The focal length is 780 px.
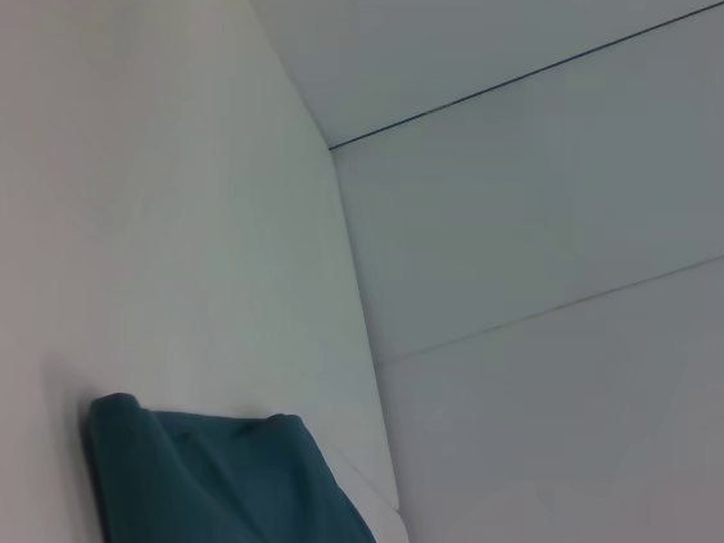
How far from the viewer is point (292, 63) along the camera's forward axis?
41.92 inches

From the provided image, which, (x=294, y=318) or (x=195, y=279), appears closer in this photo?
(x=195, y=279)

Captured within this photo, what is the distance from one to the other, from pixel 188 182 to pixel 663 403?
60.1 centimetres

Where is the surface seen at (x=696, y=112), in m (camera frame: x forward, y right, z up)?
(1.057, 0.445, 0.213)

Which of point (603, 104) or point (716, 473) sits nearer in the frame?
point (716, 473)

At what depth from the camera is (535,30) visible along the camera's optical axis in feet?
3.62

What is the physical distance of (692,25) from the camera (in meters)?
1.13

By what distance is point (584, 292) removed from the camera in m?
0.98

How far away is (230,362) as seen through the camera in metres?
0.53

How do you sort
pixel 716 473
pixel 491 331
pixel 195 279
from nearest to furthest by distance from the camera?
pixel 195 279 → pixel 716 473 → pixel 491 331

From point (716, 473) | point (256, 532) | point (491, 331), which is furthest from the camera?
point (491, 331)

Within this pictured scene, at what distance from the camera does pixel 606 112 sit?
1.10m

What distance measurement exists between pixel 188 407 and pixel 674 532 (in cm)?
59.2

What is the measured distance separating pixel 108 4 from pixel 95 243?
0.21 metres

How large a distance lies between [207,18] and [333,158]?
48.2 centimetres

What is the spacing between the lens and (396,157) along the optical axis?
1191 mm

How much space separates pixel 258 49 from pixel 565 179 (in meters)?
0.45

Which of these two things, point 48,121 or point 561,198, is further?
point 561,198

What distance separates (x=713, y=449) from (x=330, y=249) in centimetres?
48.7

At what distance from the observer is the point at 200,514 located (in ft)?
1.09

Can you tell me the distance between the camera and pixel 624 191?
3.392ft

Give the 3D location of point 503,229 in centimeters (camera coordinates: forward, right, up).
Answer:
(106.7, 19.3, 5.8)

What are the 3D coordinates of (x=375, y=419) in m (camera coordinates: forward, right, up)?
(0.929, 0.016, -0.175)
